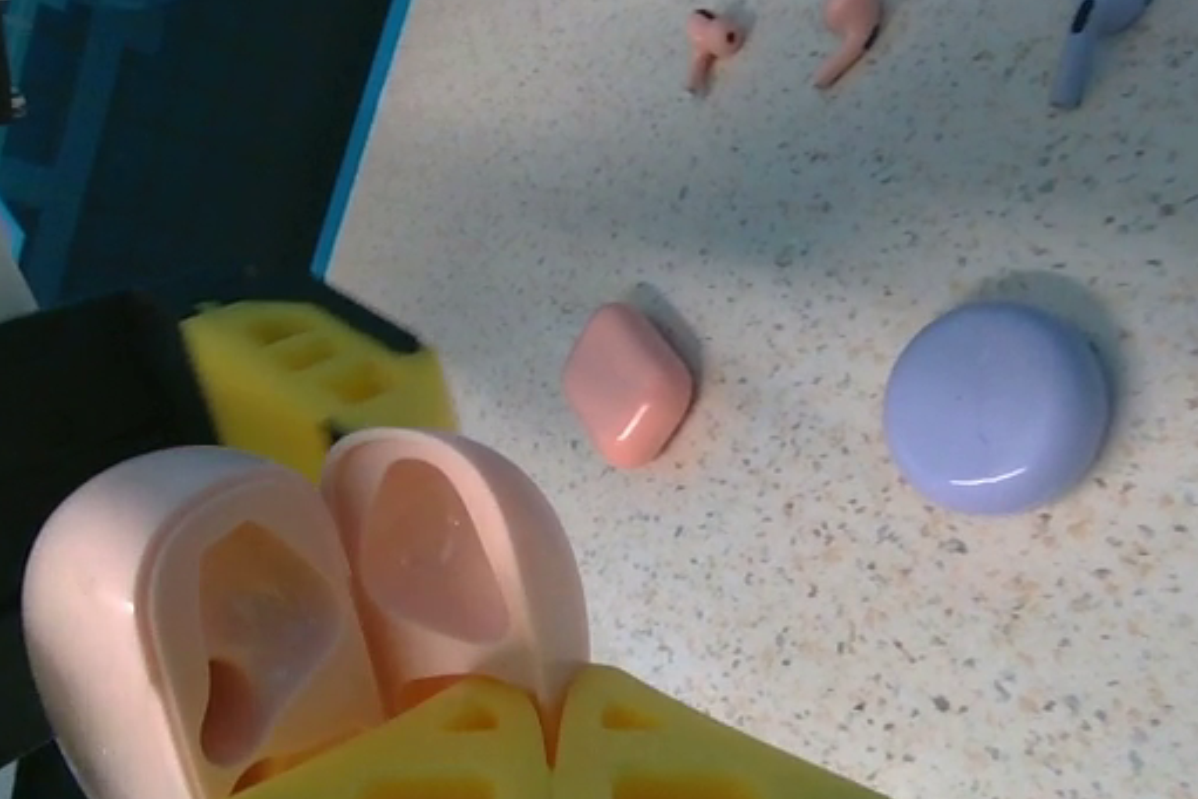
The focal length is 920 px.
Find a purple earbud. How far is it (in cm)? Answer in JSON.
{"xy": [1105, 24], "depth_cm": 20.7}
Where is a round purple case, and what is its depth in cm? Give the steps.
Location: (995, 406)
Endpoints: (885, 408), (1110, 408)
Apparent size = 1110 - 885 = 225 px
Real size ≈ 4.7 cm
Distance from the camera = focal length × real size / apparent size = 920 × 4.7 / 225 = 19.2 cm
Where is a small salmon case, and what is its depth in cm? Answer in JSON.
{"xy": [629, 383], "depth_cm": 30.9}
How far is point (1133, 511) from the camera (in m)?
0.188
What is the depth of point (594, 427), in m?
0.322
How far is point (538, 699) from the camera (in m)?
0.082
